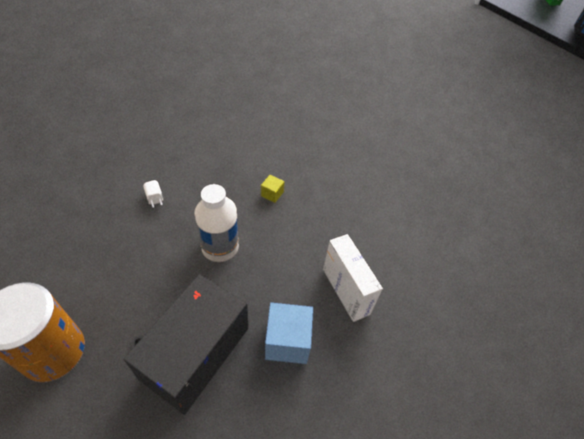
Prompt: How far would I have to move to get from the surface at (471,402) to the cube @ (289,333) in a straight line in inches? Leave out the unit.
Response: 9.2

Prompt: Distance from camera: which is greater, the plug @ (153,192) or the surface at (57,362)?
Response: plug @ (153,192)

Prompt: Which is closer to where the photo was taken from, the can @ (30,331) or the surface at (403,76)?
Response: can @ (30,331)

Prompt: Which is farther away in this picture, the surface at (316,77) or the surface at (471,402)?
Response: surface at (316,77)

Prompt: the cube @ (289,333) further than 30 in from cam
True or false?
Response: False.

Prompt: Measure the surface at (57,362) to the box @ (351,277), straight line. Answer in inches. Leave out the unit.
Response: 13.8

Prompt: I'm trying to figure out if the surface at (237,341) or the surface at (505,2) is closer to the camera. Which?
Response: surface at (237,341)

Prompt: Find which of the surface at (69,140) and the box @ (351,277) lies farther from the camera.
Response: surface at (69,140)

